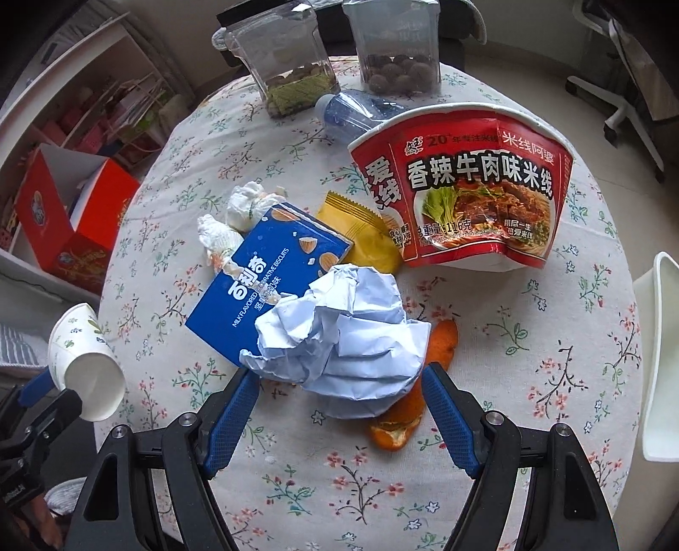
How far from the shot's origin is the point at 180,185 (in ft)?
0.866

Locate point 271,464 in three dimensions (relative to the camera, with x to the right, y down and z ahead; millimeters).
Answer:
(-49, 117, 153)

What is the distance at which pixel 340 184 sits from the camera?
0.204 meters

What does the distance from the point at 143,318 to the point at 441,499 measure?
30.8 cm

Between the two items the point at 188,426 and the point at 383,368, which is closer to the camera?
the point at 188,426

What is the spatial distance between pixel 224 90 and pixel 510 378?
1.790ft

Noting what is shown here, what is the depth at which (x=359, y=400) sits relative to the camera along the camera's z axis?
4.92 inches

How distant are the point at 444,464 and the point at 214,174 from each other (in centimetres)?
34.3

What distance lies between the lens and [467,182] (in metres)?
0.110

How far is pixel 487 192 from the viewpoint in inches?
4.20

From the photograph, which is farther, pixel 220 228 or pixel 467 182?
pixel 220 228

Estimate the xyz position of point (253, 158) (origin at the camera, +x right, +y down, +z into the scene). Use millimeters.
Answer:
(-94, -149, 240)

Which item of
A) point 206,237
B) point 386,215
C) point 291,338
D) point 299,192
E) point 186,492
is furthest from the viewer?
point 299,192

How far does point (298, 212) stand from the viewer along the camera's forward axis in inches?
5.99

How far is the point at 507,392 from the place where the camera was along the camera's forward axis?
134 millimetres

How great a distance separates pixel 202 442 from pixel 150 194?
1.233 feet

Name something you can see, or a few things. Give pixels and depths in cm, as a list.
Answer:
- blue biscuit box (267, 271): 14.2 cm
- crumpled pale blue paper ball (340, 339): 12.0 cm
- yellow wrapper (361, 237): 17.8 cm
- red noodle bowl (467, 191): 11.1 cm
- crushed plastic bottle (352, 112): 17.6 cm

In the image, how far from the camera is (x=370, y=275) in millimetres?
130
